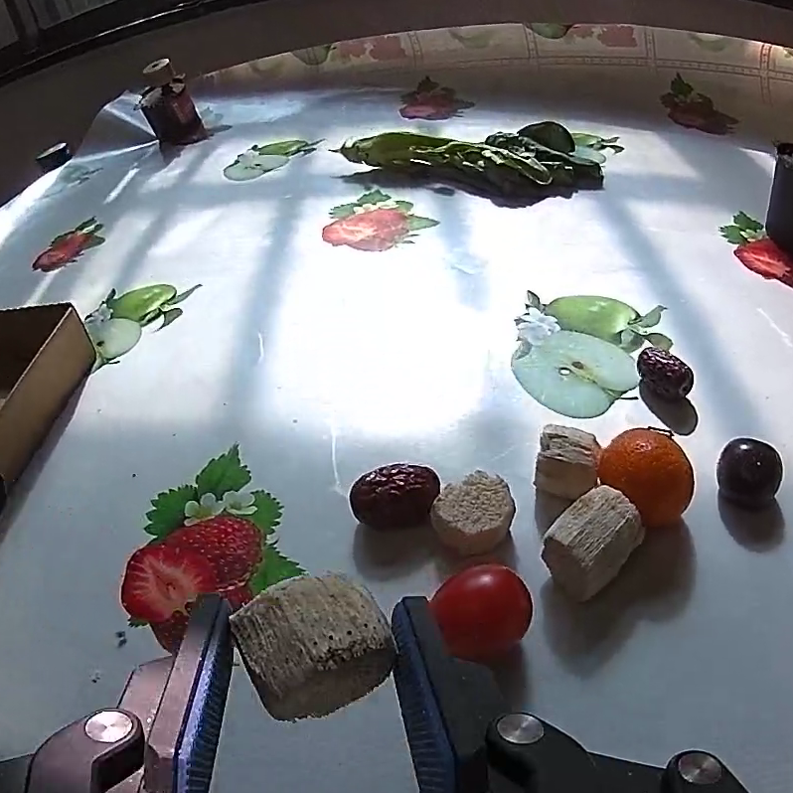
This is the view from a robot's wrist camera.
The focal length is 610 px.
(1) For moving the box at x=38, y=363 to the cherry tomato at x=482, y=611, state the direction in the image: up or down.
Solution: down
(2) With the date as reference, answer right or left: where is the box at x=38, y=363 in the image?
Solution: left
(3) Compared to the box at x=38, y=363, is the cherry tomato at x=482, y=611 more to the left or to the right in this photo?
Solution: right
